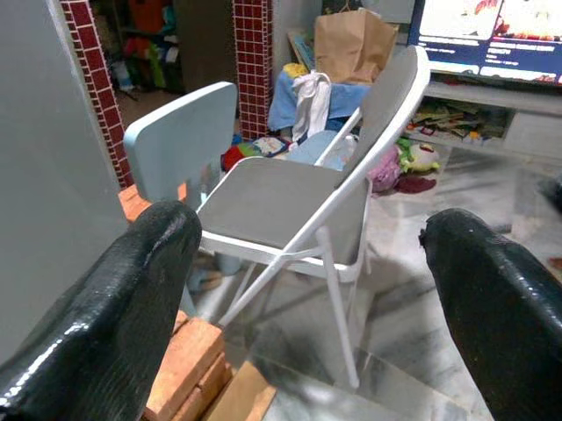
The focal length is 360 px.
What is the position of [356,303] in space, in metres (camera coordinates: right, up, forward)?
(0.218, -0.281, 1.030)

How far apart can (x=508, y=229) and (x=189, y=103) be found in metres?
1.196

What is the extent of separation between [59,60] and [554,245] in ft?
4.817

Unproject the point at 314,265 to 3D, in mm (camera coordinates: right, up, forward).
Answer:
(63, -111, 665)

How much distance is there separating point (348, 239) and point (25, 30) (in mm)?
577

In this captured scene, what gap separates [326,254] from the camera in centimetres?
62.6

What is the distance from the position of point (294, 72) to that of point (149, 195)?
3.665 ft

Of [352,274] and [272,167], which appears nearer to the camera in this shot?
[352,274]

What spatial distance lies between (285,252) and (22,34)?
0.472 m

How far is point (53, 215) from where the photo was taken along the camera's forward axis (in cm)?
43.1

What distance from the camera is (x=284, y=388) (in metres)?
0.839

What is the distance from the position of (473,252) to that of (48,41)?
1.538ft

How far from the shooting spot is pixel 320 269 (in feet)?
2.194

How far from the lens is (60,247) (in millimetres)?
448

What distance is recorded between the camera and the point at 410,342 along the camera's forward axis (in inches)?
36.41

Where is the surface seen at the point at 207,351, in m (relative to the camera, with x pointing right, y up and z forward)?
(-0.150, -0.298, 0.726)

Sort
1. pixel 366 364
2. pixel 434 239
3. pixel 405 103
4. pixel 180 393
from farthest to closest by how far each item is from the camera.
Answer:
pixel 366 364, pixel 180 393, pixel 405 103, pixel 434 239

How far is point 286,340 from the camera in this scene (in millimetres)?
935

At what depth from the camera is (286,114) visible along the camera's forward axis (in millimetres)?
1601

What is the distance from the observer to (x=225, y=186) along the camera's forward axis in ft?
2.760

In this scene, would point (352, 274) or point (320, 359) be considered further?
point (320, 359)

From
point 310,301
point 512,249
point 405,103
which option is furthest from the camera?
point 310,301

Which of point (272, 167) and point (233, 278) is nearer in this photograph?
point (272, 167)
